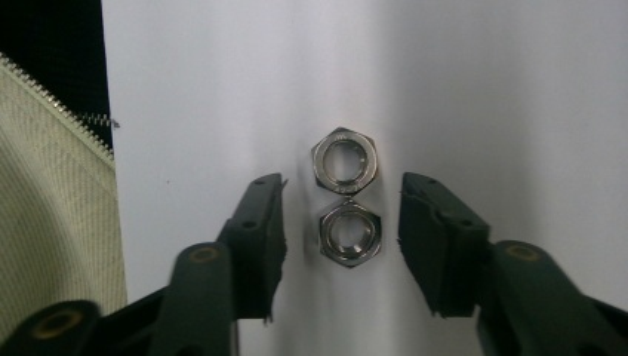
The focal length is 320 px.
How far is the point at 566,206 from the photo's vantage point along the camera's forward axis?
0.118m

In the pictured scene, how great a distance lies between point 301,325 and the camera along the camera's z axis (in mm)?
119

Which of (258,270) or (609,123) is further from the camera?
(609,123)

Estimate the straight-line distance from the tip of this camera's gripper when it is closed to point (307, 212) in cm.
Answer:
1.3

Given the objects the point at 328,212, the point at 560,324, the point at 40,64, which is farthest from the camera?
the point at 40,64

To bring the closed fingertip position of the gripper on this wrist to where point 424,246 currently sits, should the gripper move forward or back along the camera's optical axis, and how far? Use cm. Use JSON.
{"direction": "back", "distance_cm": 3.2}

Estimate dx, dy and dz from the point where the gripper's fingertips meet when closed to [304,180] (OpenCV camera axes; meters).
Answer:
(-0.012, -0.006, 0.004)

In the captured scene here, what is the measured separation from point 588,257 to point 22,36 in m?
0.240

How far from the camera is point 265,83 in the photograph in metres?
0.115

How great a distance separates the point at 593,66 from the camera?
4.57 inches

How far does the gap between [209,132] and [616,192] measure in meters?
0.150

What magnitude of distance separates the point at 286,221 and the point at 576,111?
113 millimetres

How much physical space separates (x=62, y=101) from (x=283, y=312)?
0.131 metres

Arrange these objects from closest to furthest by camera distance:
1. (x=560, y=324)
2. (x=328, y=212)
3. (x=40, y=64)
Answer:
(x=560, y=324) < (x=328, y=212) < (x=40, y=64)

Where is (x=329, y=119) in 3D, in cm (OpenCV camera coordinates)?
(0.6, -2.1, 11.6)

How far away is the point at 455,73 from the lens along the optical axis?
0.116 metres

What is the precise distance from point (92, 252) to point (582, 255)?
20.1 cm

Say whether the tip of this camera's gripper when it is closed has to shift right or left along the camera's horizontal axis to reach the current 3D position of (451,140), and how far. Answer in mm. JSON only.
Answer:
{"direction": "right", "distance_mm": 41}

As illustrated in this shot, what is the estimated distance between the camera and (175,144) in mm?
116

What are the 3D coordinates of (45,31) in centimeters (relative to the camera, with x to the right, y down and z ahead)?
(-11.6, -6.3, 13.9)

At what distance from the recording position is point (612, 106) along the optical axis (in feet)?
0.382

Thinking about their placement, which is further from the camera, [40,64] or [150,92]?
[40,64]

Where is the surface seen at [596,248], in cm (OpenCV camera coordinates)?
(10.4, 2.6, 11.8)

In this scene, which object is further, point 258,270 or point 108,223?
point 108,223

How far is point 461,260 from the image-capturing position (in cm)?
7.0

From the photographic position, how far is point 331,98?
0.116 metres
